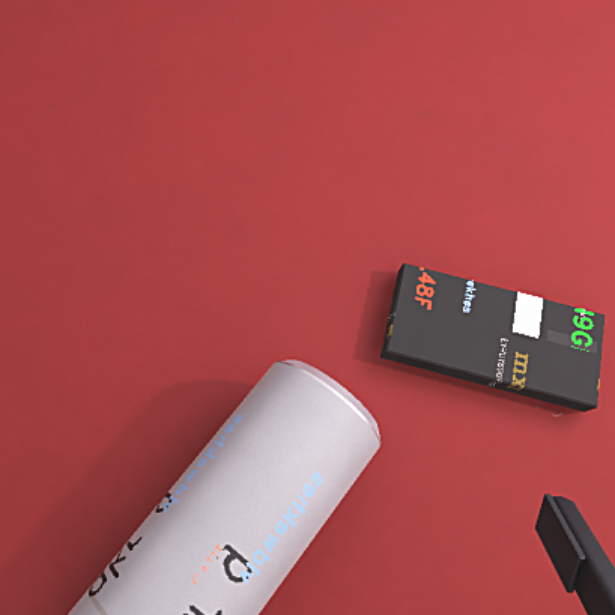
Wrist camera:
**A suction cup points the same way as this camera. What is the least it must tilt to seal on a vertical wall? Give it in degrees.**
Approx. 70°.

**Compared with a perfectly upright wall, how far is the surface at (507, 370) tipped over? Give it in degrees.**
Approx. 90°.

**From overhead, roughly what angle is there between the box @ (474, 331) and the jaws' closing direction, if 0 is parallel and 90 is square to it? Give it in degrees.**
Approx. 15°.

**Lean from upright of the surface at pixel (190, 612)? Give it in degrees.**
Approx. 76°.

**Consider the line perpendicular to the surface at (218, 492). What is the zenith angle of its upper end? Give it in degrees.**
Approx. 24°.

